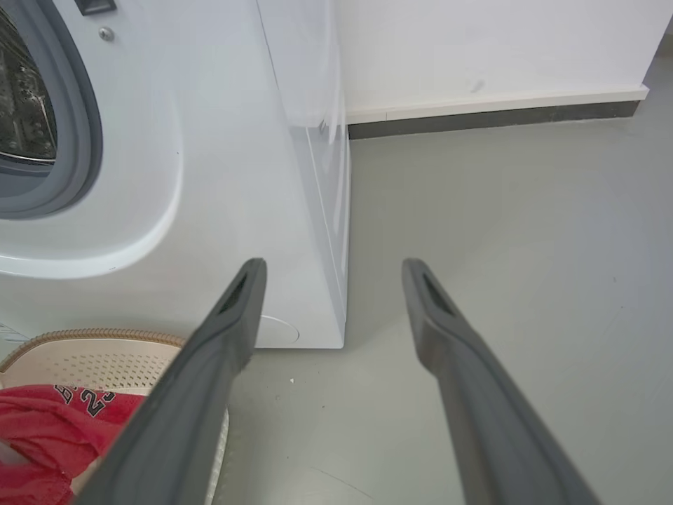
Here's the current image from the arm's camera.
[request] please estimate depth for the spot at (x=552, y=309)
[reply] The camera sees the spot at (x=552, y=309) at a depth of 0.541 metres.
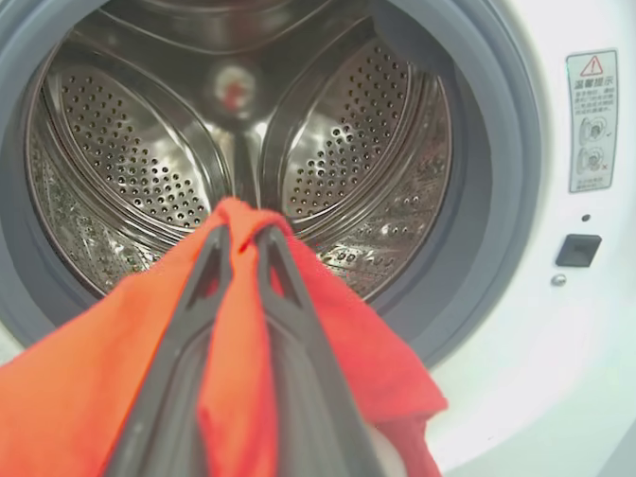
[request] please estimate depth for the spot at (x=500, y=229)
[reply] The camera sees the spot at (x=500, y=229) at a depth of 0.294 metres.
